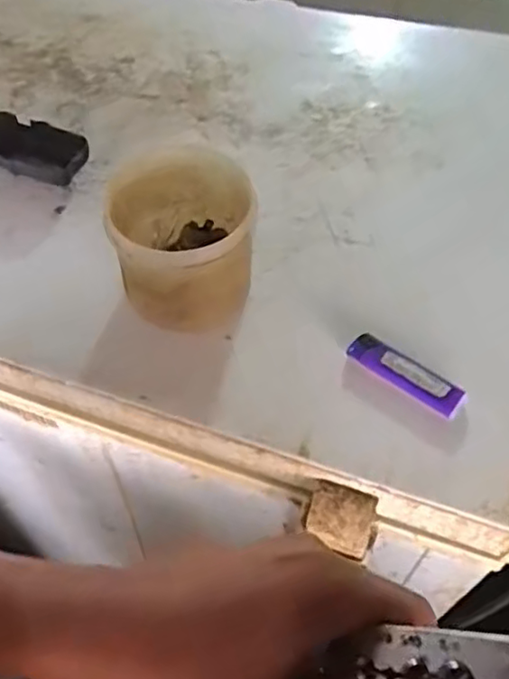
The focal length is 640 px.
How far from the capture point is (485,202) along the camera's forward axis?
0.542 meters

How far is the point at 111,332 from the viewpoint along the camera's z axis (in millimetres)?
444

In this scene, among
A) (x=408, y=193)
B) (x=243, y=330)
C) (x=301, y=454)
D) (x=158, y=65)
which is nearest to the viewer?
(x=301, y=454)

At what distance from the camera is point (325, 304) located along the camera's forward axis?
1.543 feet

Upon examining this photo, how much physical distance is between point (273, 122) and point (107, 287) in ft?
0.697

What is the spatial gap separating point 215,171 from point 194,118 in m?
0.193

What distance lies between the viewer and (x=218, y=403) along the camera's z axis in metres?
0.419

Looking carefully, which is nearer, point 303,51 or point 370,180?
point 370,180

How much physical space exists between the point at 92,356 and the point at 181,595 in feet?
0.726

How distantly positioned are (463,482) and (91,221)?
1.100ft

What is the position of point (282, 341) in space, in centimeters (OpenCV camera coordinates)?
(1.9, 0.1, 44.6)

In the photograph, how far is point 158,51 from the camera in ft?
2.128

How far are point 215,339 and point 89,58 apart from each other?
0.402 metres

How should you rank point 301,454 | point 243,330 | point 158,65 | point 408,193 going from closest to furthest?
1. point 301,454
2. point 243,330
3. point 408,193
4. point 158,65

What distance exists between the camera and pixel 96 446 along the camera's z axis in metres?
0.510

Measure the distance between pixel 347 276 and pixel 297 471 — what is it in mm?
155

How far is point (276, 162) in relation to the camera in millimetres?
553

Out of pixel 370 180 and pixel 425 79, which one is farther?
pixel 425 79

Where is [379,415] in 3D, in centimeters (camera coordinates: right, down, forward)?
(7.8, 4.7, 41.4)

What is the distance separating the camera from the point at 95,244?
53.1 centimetres

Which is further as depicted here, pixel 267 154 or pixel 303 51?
pixel 303 51

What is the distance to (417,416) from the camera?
1.356 feet

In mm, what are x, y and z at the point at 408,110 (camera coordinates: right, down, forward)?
(142, -213, 602)
